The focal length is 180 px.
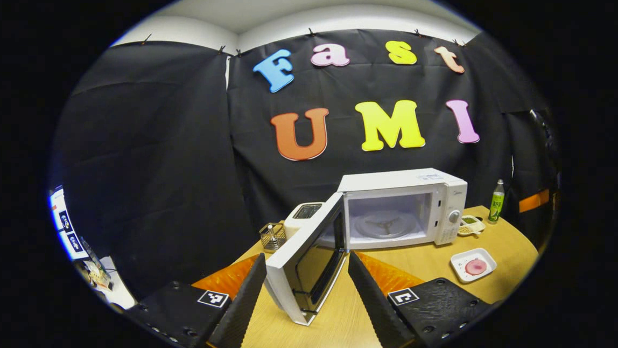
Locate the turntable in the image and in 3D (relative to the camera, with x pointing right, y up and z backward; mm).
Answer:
[385,224], at (274, -203, -551)

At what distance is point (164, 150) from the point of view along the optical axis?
1.902ft

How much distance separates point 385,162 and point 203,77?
1.137 meters

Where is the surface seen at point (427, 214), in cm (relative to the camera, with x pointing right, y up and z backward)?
(36.1, -13.6, -42.1)

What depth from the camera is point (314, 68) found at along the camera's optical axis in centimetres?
80.9

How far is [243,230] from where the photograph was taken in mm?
894

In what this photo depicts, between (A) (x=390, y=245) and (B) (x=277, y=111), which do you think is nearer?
(A) (x=390, y=245)

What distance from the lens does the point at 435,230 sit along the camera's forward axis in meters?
0.396

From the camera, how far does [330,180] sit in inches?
32.87

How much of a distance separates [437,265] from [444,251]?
78 mm

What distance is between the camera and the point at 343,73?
2.575 ft

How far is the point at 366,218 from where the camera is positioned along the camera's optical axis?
621mm

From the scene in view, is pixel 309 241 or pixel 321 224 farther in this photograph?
pixel 321 224

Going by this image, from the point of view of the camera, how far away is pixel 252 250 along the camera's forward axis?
569 millimetres

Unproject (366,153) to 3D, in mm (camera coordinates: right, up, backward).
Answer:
(283, 117, -804)

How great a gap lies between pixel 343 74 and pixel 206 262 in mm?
1371

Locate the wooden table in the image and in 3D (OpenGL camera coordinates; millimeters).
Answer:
(414, 260), at (302, -275, -363)

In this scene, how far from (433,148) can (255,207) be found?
3.389 ft

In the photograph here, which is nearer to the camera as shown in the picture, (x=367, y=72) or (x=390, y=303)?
(x=390, y=303)
